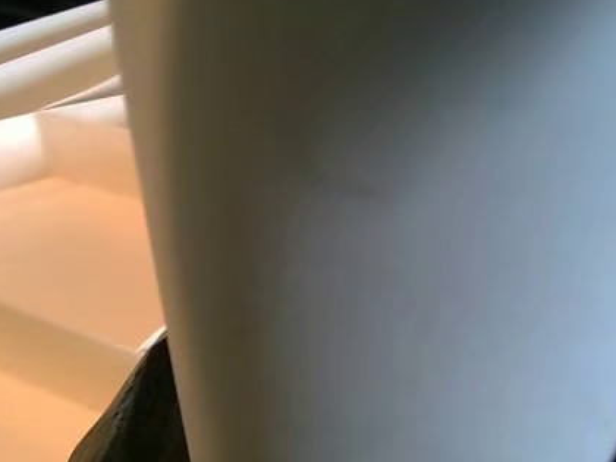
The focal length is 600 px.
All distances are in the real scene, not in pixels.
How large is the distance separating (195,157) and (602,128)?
3.4cm

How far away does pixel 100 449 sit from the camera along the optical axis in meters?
0.060

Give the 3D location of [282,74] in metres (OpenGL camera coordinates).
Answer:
(-0.002, 0.012, -0.048)

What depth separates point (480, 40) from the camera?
0.148 feet

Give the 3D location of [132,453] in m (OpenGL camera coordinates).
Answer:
(-0.018, -0.023, -0.059)

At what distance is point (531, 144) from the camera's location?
0.048 m

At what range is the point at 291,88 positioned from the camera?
4.8 cm

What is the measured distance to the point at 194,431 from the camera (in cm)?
5.9

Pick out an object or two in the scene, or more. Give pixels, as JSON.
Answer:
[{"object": "leg", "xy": [417, 214]}]

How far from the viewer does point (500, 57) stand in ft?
0.150

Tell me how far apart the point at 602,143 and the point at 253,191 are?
0.094 ft

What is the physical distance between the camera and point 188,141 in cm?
5.4

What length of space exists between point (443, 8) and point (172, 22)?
21mm

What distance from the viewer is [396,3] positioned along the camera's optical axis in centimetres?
4.5

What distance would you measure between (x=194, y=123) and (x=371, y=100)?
0.052 feet
